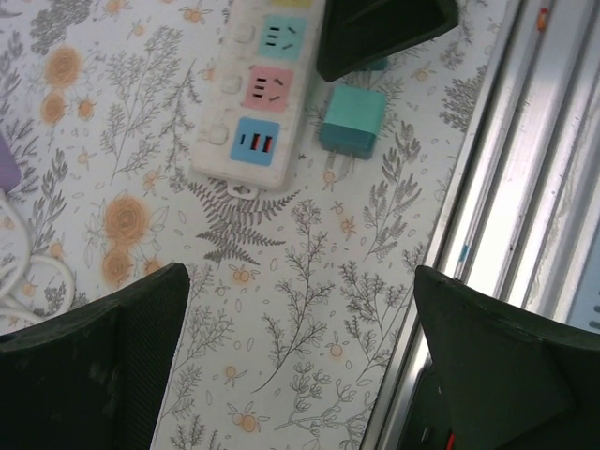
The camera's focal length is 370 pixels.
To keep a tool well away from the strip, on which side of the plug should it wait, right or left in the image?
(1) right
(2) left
1
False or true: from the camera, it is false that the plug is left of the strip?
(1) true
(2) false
1
